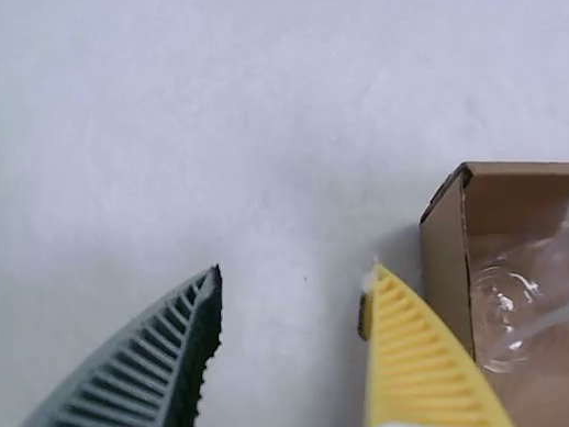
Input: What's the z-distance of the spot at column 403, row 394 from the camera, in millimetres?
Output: 97 millimetres or so.
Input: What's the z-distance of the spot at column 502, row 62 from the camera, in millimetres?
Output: 234 millimetres or so.
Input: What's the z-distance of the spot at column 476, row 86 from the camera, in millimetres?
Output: 230 millimetres or so.
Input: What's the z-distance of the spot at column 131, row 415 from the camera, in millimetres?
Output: 82 millimetres or so.
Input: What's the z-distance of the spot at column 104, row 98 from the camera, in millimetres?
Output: 217 millimetres or so.
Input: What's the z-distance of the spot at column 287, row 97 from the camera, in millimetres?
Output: 222 millimetres or so.
